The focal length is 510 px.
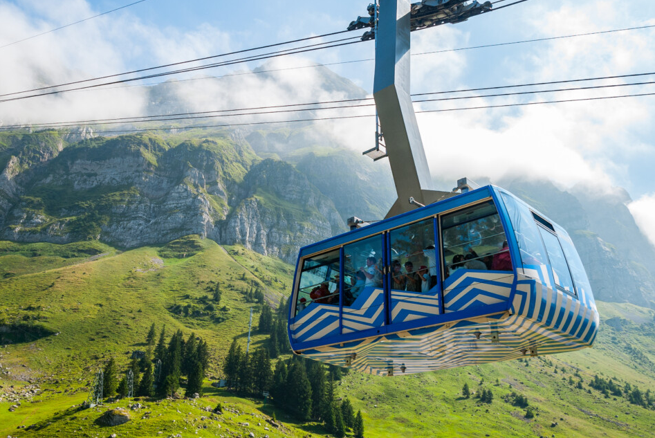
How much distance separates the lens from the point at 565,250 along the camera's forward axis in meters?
14.1

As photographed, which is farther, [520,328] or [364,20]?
[364,20]

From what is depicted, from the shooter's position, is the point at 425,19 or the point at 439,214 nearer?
the point at 439,214

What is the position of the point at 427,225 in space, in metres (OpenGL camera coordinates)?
(2.59, -0.17, -13.43)

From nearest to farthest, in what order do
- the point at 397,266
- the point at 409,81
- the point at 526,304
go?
the point at 526,304 < the point at 397,266 < the point at 409,81

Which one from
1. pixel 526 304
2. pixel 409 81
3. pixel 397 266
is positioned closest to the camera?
pixel 526 304

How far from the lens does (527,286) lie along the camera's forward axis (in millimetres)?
11337

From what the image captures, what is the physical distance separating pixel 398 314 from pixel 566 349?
4.77 m

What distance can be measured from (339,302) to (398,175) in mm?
4318

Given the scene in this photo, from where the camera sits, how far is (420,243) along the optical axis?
13.6 meters

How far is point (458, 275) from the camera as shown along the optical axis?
1235cm

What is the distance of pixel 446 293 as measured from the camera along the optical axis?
12429 mm

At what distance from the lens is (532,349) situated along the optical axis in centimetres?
1408

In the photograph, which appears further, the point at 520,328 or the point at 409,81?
the point at 409,81

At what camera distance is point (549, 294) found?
38.8 ft

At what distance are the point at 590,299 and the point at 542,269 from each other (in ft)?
10.3

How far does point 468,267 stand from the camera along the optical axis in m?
12.4

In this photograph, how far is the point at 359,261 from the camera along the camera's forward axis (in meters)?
15.0

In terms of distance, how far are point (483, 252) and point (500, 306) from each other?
1.43 meters

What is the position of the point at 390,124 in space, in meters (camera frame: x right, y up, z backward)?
(1.96, 2.96, -15.99)

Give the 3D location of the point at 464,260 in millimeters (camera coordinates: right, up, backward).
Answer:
(3278, -987, -12529)

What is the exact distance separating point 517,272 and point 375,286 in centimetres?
398

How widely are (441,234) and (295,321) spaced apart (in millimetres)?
5949
